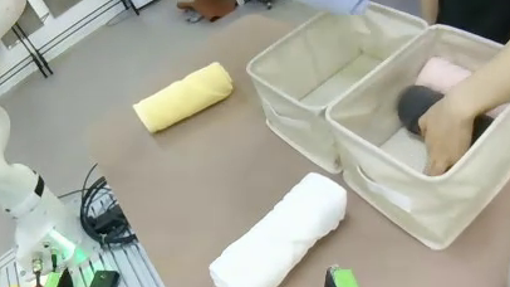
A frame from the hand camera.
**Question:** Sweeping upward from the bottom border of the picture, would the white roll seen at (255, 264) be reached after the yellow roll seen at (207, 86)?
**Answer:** no

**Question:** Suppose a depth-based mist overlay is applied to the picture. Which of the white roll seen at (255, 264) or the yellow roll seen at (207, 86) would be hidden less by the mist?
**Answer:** the white roll

